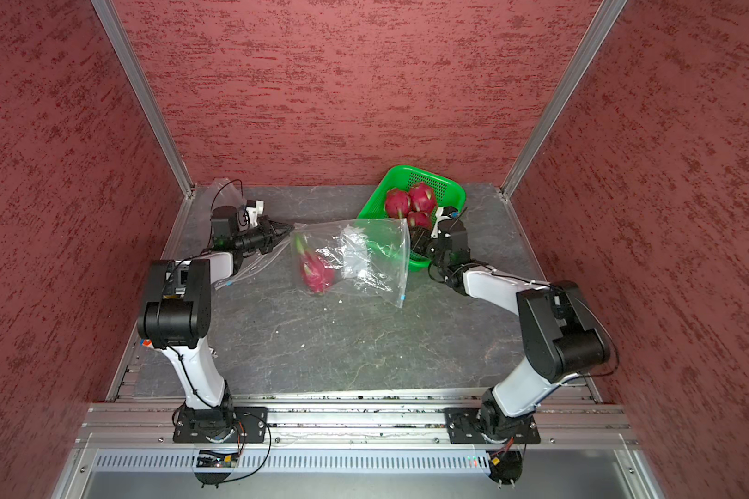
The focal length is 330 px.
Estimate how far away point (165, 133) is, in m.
1.06
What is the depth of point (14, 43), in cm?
58.6
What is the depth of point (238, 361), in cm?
84.9
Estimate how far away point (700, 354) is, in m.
0.61
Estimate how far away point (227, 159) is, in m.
1.17
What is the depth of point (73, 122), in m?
0.72
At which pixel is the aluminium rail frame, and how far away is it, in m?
(605, 438), 0.748 m
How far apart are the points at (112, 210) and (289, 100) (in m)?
0.56
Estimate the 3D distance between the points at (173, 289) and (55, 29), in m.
0.59
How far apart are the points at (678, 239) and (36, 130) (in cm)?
125.1
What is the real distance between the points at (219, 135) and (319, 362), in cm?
76.0
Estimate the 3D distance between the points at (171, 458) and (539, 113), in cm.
133.0
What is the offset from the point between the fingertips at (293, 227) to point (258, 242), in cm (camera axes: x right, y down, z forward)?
-8.0, 3.9, -7.6
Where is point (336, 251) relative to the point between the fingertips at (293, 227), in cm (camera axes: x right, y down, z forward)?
12.0, 6.2, -6.5
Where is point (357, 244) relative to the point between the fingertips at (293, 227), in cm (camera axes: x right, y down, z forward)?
17.5, 4.2, -8.2
